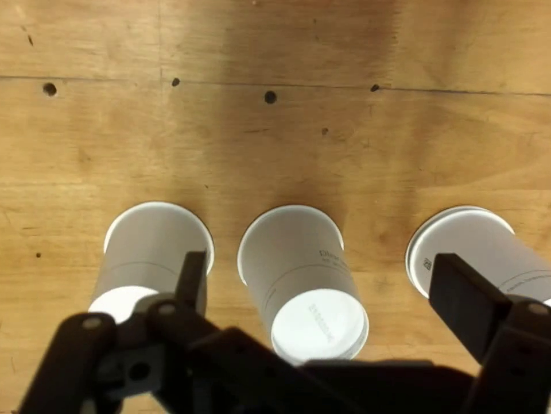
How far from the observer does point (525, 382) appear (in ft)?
0.28

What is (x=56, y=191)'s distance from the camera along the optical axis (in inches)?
12.35

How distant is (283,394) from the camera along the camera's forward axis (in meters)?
0.08

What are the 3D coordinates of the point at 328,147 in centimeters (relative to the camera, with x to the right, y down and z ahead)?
(4.0, -4.6, 33.0)

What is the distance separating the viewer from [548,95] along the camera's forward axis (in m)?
0.34

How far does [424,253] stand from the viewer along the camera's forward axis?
0.35m

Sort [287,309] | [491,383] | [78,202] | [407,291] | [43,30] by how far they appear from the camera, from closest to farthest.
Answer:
[491,383], [287,309], [43,30], [78,202], [407,291]

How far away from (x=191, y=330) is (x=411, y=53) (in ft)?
0.92

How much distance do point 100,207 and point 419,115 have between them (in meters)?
0.26

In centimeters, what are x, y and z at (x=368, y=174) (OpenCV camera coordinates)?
(7.3, -2.6, 34.2)

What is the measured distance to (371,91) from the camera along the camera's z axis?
0.32 meters

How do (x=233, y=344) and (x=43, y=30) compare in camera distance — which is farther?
(x=43, y=30)

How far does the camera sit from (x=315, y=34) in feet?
0.99

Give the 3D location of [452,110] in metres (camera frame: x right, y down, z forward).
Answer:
(0.134, -0.073, 0.333)

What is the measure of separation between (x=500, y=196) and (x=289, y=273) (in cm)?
20.6

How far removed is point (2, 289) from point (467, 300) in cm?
35.1

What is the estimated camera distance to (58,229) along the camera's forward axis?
324mm

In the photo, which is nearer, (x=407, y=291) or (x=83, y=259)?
(x=83, y=259)

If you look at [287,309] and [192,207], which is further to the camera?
[192,207]

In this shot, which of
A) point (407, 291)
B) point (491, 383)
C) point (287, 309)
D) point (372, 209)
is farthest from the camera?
point (407, 291)

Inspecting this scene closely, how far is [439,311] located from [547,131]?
0.26 metres

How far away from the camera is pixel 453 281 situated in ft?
0.49
